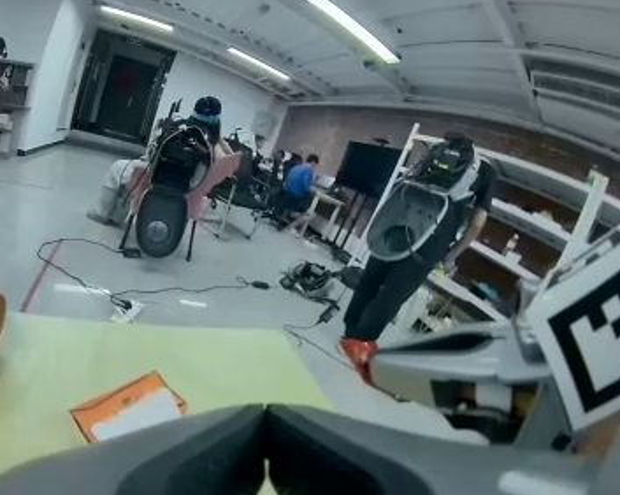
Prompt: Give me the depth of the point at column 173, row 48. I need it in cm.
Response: Approx. 409cm.

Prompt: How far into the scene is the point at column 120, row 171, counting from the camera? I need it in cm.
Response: Approx. 161cm.

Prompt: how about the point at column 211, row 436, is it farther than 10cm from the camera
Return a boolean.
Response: False

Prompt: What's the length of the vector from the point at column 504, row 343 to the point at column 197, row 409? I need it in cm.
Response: Approx. 46cm.

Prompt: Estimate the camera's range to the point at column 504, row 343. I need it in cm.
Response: Approx. 15cm.

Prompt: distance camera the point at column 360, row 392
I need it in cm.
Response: Approx. 135cm.

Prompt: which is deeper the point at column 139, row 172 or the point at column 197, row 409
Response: The point at column 139, row 172.

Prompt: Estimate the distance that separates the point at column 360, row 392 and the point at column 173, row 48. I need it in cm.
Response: Approx. 613cm.

